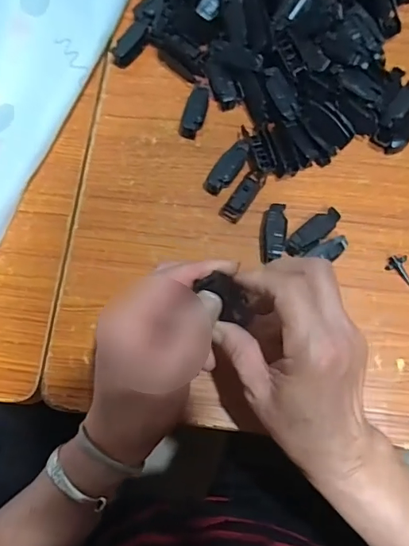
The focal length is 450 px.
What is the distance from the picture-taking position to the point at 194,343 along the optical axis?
0.27 m

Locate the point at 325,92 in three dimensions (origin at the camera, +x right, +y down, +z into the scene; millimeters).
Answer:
(103, -153, 398)

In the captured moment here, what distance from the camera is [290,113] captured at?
38.9 centimetres

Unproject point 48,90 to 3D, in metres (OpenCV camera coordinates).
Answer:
(-0.136, -0.158, 0.411)

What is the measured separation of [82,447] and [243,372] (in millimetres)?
108

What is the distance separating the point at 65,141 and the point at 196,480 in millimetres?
685

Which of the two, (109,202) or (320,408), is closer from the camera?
(320,408)

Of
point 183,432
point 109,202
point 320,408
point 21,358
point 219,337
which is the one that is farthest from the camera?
point 183,432

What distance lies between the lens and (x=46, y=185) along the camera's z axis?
0.40 meters

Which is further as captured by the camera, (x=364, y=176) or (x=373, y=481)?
(x=364, y=176)

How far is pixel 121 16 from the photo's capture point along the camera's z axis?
0.45m

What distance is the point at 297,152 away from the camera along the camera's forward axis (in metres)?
0.39

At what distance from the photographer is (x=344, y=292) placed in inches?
14.51

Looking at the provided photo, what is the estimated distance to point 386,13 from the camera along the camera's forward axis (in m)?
0.43

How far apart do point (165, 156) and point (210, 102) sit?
69mm

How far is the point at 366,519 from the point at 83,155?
35.8cm

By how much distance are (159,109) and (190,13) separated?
0.297ft

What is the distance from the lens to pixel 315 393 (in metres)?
0.25

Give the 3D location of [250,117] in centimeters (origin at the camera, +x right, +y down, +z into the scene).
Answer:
(4.2, -13.9, 41.9)

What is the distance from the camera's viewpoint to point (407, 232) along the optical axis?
1.264ft

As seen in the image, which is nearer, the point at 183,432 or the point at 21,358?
the point at 21,358

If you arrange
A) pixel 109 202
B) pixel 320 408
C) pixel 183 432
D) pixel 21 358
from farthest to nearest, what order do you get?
pixel 183 432 > pixel 109 202 > pixel 21 358 > pixel 320 408

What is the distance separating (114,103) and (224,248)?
0.17 meters
